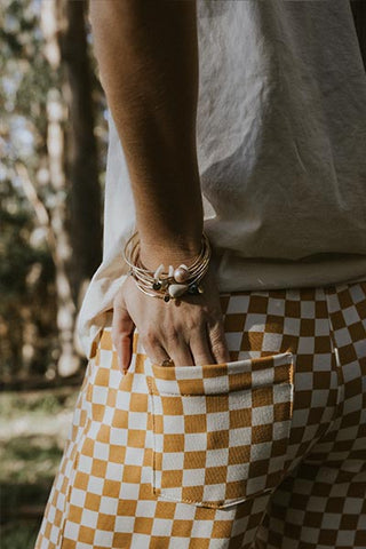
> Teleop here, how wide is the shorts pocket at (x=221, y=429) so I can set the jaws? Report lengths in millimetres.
Something like 147 mm.
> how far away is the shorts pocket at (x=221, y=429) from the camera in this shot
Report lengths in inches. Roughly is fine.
Looks like 38 in.
